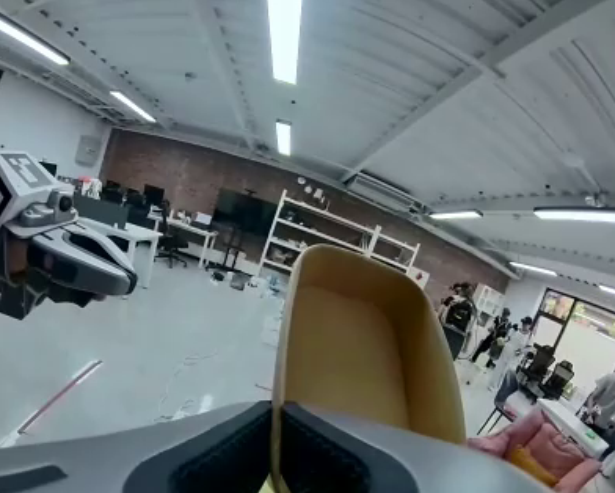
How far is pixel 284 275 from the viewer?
16.241ft

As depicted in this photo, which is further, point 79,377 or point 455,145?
point 455,145

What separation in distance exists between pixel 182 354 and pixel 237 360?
53.1cm

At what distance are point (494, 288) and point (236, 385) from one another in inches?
242.33

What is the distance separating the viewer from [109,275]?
17.6cm

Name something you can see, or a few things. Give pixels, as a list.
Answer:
- container [360, 343]

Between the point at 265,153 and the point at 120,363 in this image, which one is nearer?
the point at 120,363

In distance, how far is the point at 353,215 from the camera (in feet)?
15.897

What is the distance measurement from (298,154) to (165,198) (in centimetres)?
290.2

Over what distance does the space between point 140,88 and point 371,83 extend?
3.559 m

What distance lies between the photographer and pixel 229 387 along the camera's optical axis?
1.623 metres

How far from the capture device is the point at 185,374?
1.544 meters

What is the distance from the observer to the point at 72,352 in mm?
1145

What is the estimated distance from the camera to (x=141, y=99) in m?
3.285

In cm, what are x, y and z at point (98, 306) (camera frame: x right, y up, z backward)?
(-215.0, -54.5, -182.7)

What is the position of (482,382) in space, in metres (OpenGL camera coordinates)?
(3.418, -2.395, -3.524)

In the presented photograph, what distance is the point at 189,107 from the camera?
3.618m

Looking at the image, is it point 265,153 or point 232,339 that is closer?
point 232,339
